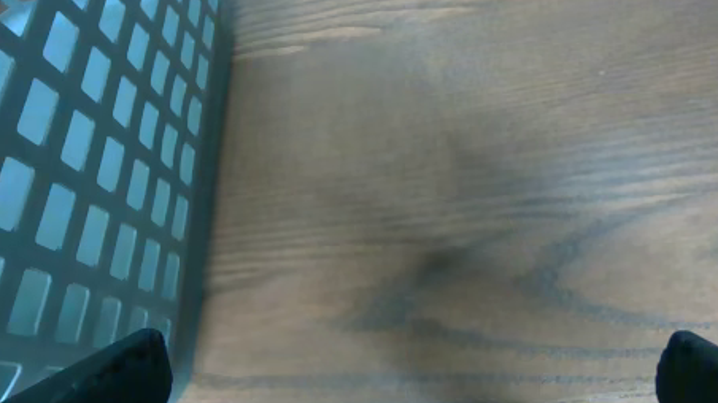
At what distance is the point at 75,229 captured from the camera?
0.233 meters

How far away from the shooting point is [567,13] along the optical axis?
0.356 meters

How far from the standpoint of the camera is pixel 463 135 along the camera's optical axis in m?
0.343

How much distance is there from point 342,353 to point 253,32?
27.4 cm

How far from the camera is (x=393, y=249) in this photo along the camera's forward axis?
327 mm

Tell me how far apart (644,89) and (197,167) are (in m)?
0.297

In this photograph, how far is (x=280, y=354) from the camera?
12.72 inches

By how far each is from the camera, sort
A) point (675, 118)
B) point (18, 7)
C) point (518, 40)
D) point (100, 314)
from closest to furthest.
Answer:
1. point (18, 7)
2. point (100, 314)
3. point (675, 118)
4. point (518, 40)

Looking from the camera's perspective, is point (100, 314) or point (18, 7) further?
point (100, 314)

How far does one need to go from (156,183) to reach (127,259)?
4.8 cm

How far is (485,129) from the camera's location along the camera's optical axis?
340mm

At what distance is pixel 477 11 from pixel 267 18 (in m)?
0.177

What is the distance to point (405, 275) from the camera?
0.318m

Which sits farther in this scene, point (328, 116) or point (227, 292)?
point (328, 116)

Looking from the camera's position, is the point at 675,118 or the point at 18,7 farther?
the point at 675,118

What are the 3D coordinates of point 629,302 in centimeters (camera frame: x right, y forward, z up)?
(15.0, 27.4, -5.6)

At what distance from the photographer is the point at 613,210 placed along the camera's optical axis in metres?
0.295

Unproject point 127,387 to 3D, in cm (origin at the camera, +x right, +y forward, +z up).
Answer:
(-3.9, 9.2, -3.1)

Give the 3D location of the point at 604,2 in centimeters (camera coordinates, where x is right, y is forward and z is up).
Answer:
(17.8, 35.1, 14.5)

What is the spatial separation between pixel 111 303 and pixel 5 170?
0.080m

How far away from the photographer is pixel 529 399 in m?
0.271

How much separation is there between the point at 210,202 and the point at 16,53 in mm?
171

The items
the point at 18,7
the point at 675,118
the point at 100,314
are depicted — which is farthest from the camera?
the point at 675,118
